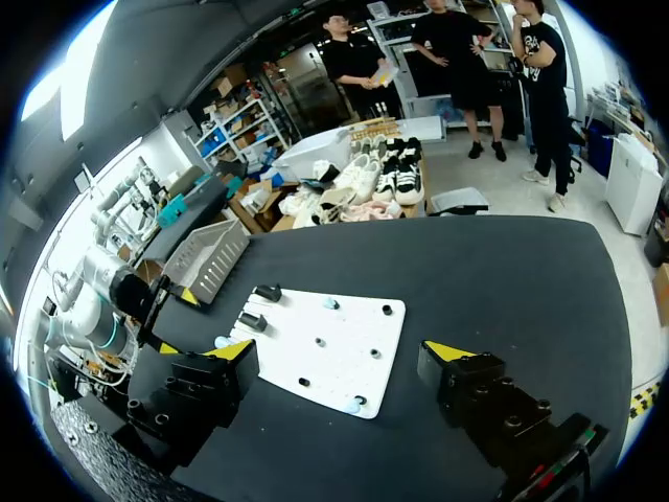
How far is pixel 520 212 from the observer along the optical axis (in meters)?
1.135

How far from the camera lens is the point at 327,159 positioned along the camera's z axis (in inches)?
43.77

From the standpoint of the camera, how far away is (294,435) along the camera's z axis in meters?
0.217

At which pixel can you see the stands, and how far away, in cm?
(268, 292), 36.8 cm

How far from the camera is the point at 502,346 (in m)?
0.193

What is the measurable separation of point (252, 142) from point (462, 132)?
11.114ft

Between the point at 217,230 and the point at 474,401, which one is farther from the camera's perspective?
the point at 217,230

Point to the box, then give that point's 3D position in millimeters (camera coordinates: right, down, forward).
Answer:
(210,263), at (-316, 1, 478)

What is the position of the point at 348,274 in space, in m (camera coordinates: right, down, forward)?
(0.016, 0.020, 0.366)

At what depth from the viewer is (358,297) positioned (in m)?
0.318

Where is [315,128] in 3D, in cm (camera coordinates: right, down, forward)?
(-42.2, -236.1, 334.4)

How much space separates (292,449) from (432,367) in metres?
0.250

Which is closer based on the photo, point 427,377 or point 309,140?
point 427,377

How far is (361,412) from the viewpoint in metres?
0.208

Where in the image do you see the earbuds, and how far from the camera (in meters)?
(329,303), 0.313 meters

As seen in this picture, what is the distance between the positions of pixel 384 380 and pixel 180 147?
5.293 metres

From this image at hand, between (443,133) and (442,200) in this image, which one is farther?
(442,200)

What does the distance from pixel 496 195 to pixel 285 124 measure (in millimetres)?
3067

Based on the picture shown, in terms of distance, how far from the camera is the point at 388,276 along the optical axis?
33.0 centimetres

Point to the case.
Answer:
[223, 342]

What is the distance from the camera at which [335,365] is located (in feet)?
0.857
